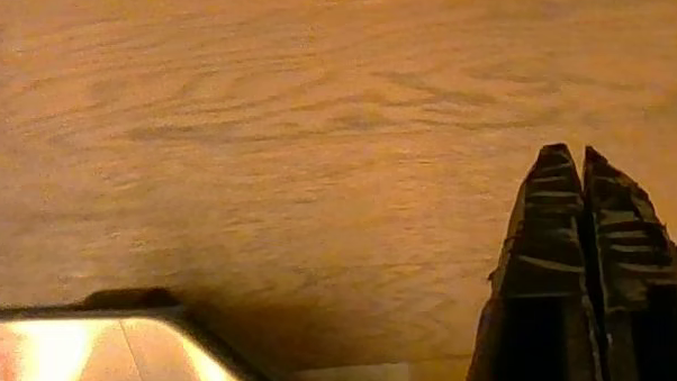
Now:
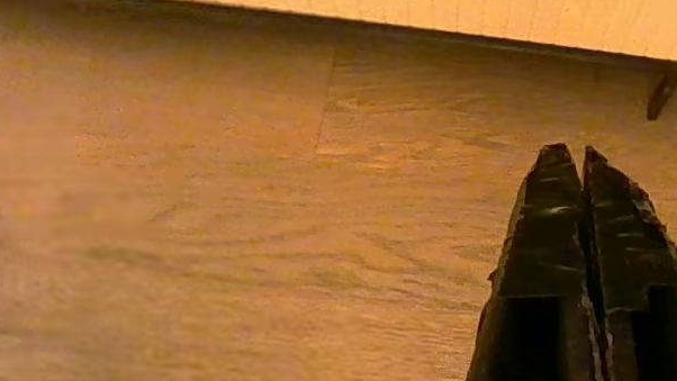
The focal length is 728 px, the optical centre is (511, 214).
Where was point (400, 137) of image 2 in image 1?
out of view
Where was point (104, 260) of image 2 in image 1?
[148, 140]
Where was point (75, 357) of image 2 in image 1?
[152, 230]
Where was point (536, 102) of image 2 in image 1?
out of view
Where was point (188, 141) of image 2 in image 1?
[190, 9]
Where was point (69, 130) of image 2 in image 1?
[77, 21]
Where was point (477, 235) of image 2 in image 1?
[485, 54]
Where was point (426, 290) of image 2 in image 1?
[447, 116]
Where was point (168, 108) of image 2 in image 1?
out of view
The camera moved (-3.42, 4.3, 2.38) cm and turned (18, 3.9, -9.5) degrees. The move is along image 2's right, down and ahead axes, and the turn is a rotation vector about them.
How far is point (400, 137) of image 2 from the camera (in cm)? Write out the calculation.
Match in image 1: out of view, so can't triangulate
Depth by eye ~ 74.0 cm
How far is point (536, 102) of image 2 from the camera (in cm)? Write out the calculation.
Match in image 1: out of view, so can't triangulate
Depth by eye ~ 76.1 cm
